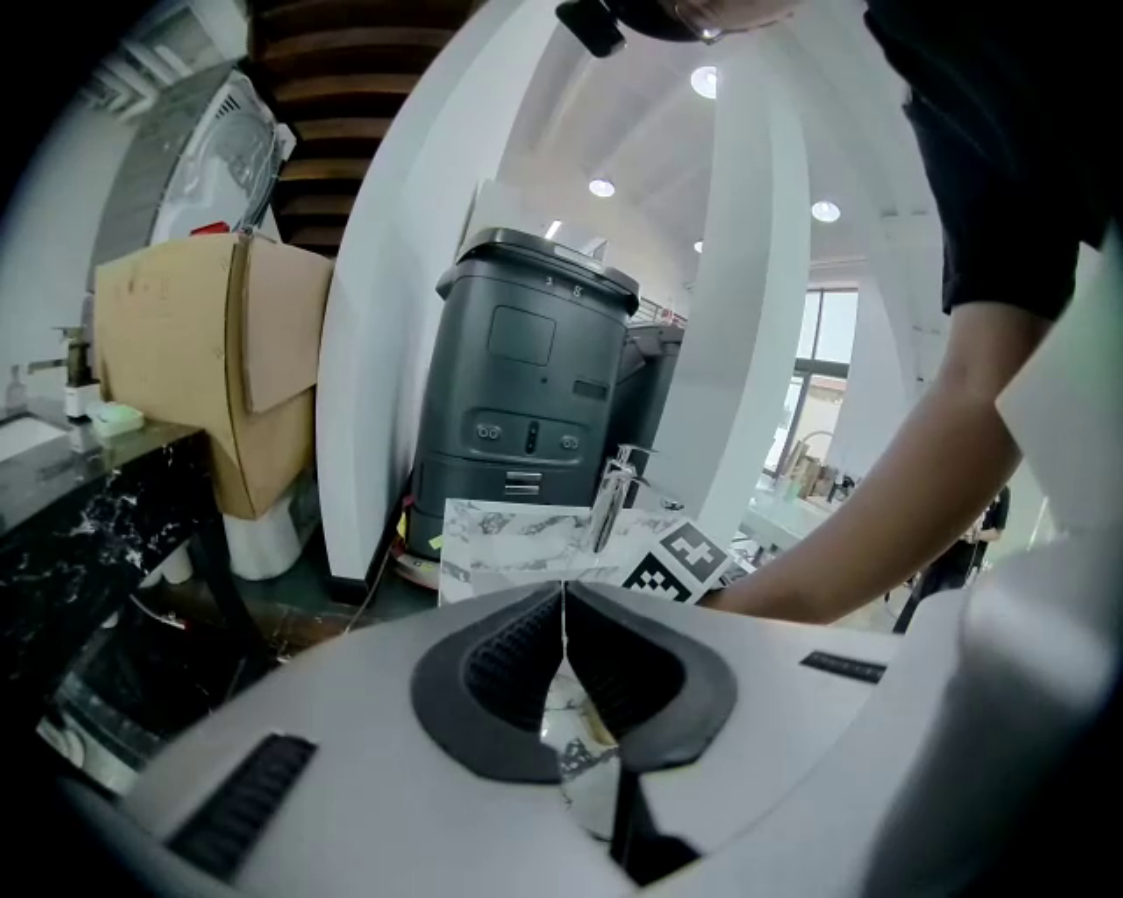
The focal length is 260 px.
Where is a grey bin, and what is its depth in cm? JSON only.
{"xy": [520, 388], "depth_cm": 65.1}
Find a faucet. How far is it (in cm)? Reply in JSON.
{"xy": [618, 477], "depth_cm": 36.2}
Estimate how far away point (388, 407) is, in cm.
71.2
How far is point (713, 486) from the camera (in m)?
0.556
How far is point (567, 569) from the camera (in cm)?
34.6
